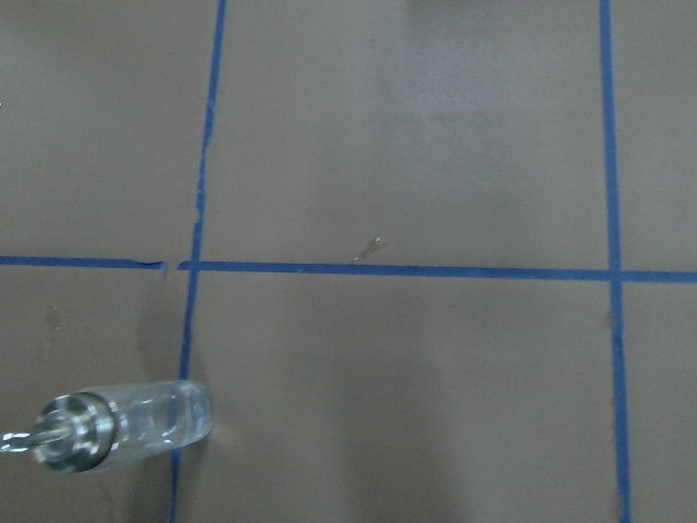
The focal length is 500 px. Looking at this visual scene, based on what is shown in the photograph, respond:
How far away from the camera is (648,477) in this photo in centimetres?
41.7

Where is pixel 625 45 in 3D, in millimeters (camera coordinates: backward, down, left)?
(-478, -205, -263)

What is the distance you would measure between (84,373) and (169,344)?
0.322 feet

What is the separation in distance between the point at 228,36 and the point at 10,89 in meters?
0.278

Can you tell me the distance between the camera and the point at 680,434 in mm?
418

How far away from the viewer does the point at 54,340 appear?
533mm

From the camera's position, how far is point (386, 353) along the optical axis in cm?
47.1

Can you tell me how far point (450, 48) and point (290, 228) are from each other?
24.3 cm

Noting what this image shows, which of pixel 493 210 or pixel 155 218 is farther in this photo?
pixel 155 218

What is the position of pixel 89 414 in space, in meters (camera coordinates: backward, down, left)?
(-0.340, 0.105, 0.176)

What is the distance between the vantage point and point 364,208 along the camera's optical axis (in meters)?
0.497

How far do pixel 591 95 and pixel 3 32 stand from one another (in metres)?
0.682

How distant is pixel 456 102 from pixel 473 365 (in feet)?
0.836

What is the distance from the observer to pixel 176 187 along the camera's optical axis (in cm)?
53.8

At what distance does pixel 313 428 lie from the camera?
471 mm

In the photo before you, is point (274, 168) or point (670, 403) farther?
point (274, 168)

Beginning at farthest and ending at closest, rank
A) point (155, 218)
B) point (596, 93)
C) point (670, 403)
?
point (155, 218), point (596, 93), point (670, 403)

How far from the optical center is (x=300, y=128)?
0.524m

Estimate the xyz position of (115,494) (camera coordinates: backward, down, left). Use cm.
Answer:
(-49.4, 23.0, 23.0)

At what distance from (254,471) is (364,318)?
17.7 centimetres

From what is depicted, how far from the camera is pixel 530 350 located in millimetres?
449

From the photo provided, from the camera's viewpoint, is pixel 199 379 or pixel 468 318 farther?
pixel 199 379

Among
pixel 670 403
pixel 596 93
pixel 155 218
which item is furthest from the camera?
pixel 155 218
